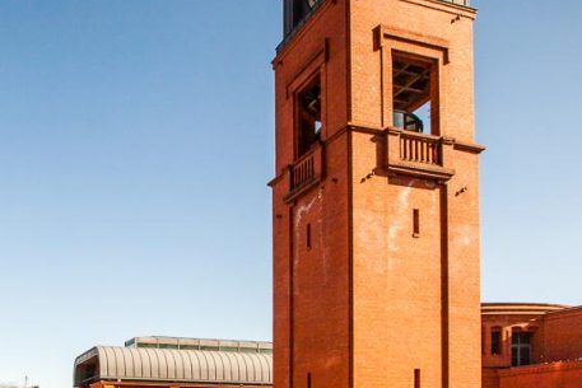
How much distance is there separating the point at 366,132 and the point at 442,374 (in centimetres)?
732

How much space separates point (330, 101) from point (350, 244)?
179 inches

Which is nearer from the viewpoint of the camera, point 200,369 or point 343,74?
point 343,74

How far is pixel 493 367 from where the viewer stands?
47.9 metres

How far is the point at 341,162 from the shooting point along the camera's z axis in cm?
2203

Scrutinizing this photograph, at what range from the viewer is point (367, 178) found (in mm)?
21878

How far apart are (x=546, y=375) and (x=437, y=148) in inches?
1035

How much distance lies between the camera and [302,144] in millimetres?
26161

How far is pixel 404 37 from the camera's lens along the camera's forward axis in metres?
23.3

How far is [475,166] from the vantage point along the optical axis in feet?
78.2

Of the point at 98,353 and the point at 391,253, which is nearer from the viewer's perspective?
the point at 391,253

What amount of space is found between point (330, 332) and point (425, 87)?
10.6m

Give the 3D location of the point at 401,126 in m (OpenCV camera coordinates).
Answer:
(3.46, -2.08, 24.89)

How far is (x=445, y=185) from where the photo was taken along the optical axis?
2314 cm

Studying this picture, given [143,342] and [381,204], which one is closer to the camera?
[381,204]

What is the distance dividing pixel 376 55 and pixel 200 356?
23055 mm

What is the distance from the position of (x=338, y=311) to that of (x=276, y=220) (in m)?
5.03

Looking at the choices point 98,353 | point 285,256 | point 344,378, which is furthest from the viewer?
point 98,353

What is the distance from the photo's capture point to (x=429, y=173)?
22.7 metres

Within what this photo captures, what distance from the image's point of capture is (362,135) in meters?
22.0

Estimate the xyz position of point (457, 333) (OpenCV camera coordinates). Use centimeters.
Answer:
(486, 415, 2238)

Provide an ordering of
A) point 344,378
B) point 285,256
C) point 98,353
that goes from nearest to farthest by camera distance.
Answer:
point 344,378
point 285,256
point 98,353

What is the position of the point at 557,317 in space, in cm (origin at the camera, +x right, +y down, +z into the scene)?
(1618, 770, 4757)
